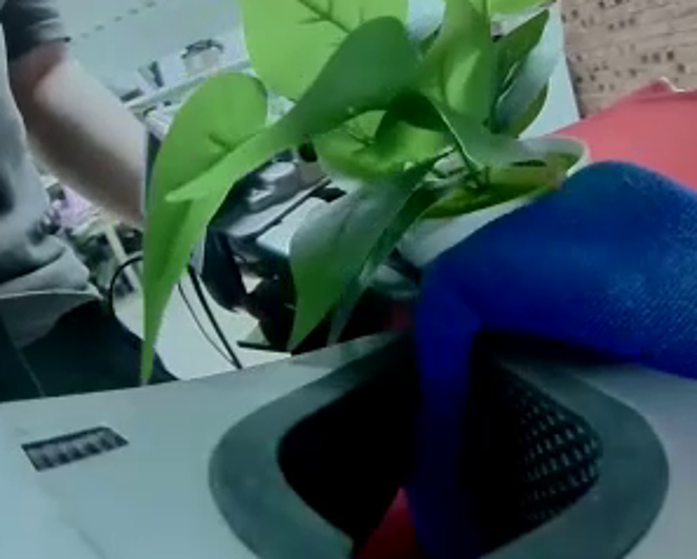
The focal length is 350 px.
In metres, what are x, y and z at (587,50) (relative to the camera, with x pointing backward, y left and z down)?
(-1.371, -1.309, -1.213)

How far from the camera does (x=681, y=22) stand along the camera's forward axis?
75.9 centimetres

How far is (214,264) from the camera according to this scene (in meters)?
0.21

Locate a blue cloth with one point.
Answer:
[606,268]

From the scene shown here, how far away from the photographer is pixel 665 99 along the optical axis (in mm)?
332

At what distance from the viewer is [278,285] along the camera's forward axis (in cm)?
20.1

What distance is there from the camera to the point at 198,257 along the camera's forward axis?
0.21m

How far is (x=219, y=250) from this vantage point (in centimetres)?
20.6

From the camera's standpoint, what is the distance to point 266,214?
0.659 feet

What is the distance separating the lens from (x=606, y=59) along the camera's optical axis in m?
1.28

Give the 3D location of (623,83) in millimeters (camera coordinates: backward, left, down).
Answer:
(-1269, -1411, -941)

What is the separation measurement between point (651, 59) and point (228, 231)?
190.6 centimetres
